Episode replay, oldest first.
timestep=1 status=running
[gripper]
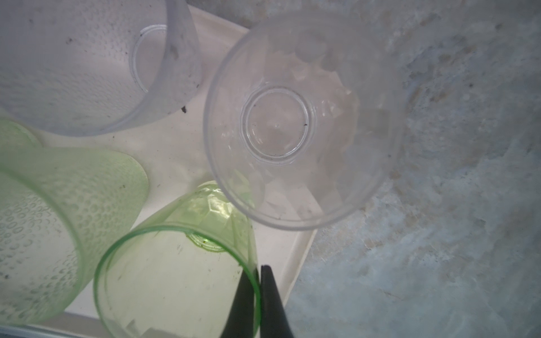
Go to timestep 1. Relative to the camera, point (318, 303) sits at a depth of 7.6 in.
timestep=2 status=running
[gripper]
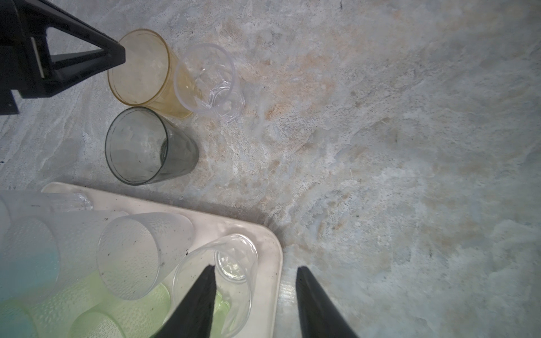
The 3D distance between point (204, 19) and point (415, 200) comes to 13.5 in.
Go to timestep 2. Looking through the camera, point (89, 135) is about 11.8 in away.
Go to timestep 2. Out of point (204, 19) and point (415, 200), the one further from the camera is point (204, 19).
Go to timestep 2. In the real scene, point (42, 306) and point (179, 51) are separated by 12.3 in, point to point.
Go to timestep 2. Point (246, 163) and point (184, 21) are 8.4 in apart.
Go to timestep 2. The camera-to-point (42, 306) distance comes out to 7.3 in.
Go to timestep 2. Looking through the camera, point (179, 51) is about 10.8 in away.
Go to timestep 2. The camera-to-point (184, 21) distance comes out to 10.8 in.
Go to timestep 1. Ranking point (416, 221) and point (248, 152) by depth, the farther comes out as point (416, 221).
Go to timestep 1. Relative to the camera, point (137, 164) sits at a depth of 5.8 in.
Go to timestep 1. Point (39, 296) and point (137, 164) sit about 3.3 in from each other.
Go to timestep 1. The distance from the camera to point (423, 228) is 6.9 in.
